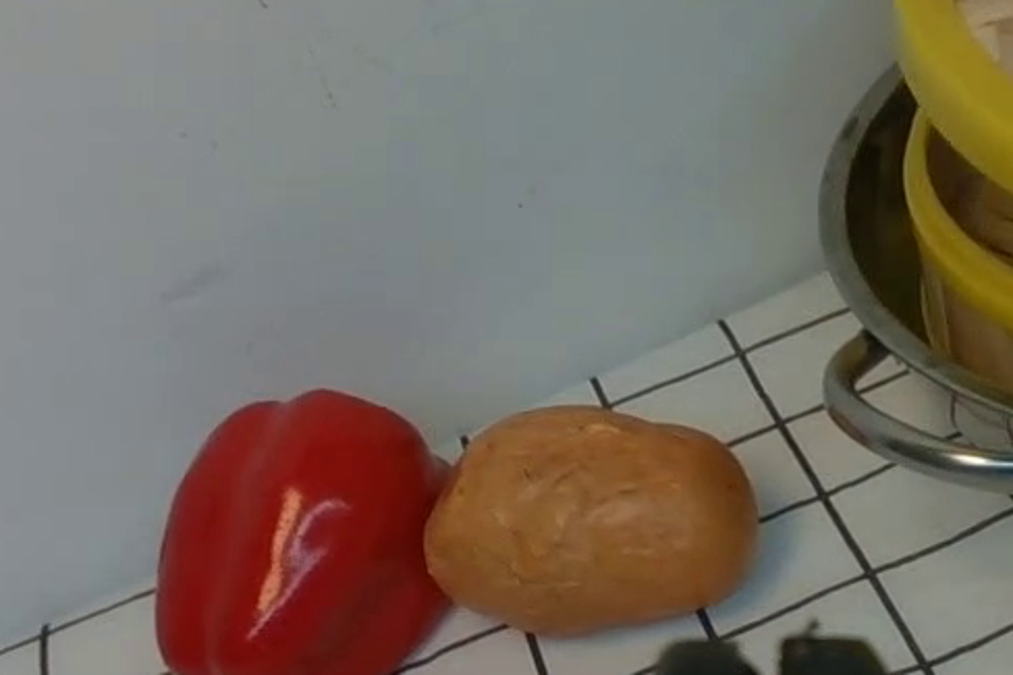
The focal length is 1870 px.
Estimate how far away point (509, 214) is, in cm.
60.2
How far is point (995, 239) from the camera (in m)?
0.493
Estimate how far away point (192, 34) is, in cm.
53.4
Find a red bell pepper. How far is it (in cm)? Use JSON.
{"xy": [297, 599], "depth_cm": 51.3}
